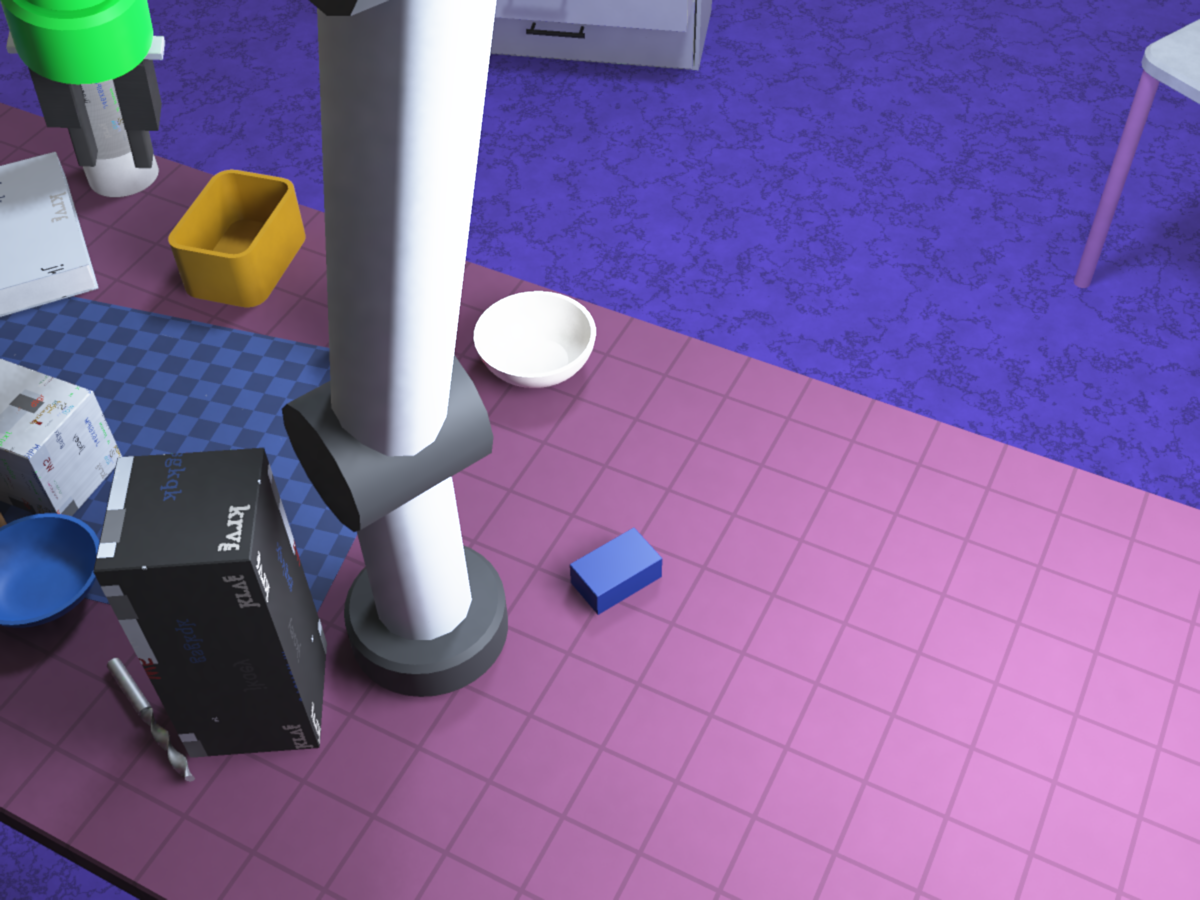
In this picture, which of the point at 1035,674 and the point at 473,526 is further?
the point at 473,526

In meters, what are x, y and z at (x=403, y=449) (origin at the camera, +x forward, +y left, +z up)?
(0.681, 0.099, 0.000)

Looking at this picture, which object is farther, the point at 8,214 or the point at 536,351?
the point at 8,214

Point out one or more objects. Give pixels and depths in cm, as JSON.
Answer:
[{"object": "bowl", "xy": [44, 568], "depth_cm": 90.4}, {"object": "block", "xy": [616, 570], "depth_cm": 87.2}]

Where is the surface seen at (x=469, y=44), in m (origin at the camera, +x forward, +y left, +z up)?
(0.443, 0.043, 0.133)

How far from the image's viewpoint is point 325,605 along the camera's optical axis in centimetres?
88.5

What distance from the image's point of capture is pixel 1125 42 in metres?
2.85

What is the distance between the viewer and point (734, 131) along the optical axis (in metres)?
2.68

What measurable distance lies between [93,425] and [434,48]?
0.59m

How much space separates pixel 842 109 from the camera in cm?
271.6

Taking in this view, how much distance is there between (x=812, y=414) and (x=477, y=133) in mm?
534

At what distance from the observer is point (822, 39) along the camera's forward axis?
113.44 inches

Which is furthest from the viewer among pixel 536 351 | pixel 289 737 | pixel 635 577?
pixel 536 351

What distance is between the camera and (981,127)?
2.67m

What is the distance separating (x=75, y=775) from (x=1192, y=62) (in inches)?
73.25

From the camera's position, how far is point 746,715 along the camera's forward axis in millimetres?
826

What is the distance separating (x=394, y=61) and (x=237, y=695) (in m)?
0.44

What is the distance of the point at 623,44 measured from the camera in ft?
9.14
